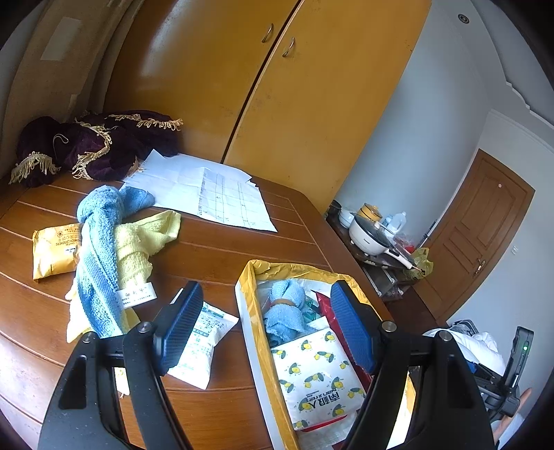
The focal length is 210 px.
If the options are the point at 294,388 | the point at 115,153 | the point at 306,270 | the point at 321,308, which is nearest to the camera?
the point at 294,388

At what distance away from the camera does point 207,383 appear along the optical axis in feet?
0.431

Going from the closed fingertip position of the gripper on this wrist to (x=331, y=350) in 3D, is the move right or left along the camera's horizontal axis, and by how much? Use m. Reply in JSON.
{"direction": "right", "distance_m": 0.050}

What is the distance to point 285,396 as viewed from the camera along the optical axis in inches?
4.42

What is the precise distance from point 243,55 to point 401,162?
148.7cm

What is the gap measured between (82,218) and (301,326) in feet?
0.852

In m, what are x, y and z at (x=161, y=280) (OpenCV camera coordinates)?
(-0.114, 0.058, 0.210)

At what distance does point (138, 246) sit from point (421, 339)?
21.8 cm

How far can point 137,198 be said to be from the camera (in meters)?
0.285

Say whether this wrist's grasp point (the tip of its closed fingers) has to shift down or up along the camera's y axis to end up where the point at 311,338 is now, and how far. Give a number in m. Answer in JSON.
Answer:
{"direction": "down", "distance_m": 0.052}

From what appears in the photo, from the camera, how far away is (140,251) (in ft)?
0.582

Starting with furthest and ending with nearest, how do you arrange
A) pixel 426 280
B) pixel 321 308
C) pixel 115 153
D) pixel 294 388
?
pixel 426 280 > pixel 115 153 > pixel 321 308 > pixel 294 388

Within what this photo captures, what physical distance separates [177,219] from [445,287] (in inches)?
110.73

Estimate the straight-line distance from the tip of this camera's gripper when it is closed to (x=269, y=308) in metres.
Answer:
0.082

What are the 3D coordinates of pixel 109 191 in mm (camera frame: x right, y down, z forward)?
(-196, -45, 215)

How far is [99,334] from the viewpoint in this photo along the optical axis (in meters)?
0.110

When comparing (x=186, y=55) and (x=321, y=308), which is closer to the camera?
(x=321, y=308)

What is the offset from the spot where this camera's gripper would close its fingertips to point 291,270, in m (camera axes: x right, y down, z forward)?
(0.032, 0.018, 0.128)

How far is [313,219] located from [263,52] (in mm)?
476

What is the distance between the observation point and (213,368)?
6.21 inches

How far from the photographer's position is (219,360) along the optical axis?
16.7 cm

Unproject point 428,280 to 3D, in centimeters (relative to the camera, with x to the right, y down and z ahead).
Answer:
(202.5, 65.9, 203.2)

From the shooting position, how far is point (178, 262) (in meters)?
0.243

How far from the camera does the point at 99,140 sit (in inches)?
10.75

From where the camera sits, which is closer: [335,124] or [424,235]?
[335,124]

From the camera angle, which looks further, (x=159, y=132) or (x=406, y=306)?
(x=406, y=306)

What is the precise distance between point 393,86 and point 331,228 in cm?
56.3
